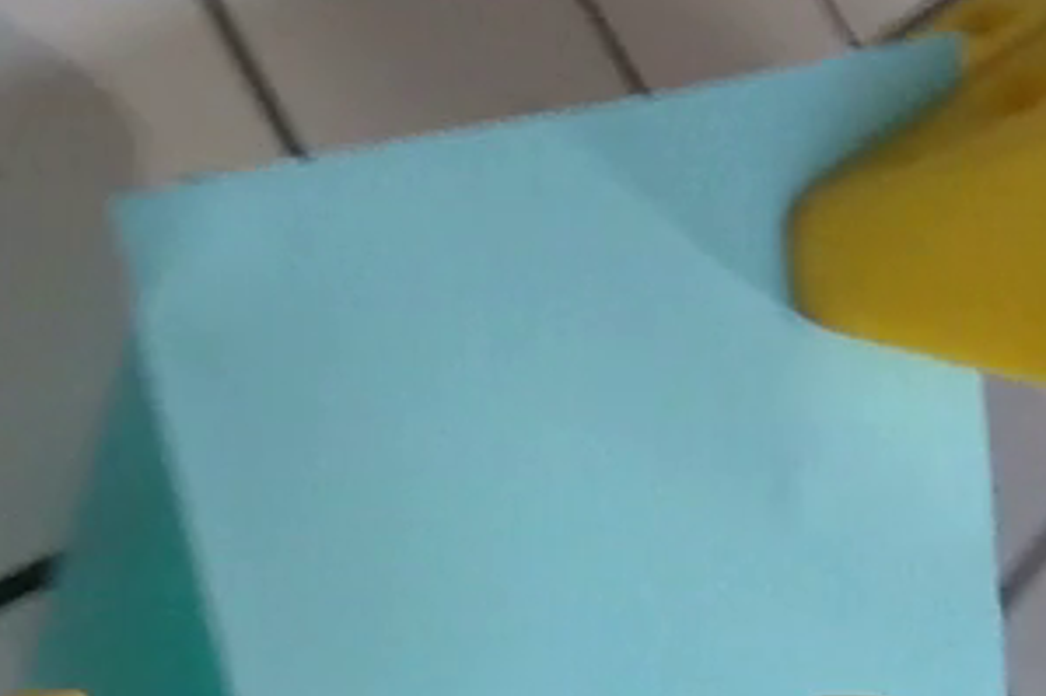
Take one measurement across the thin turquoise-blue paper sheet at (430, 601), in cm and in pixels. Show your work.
Actual span ≈ 12.2 cm
Edge pixels: (50, 631), (992, 557)
Span in the image = sqrt((992 - 50)^2 + (631 - 557)^2) = 945 px
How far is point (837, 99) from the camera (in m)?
0.158
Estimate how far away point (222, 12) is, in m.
0.246
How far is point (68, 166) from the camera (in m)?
0.212
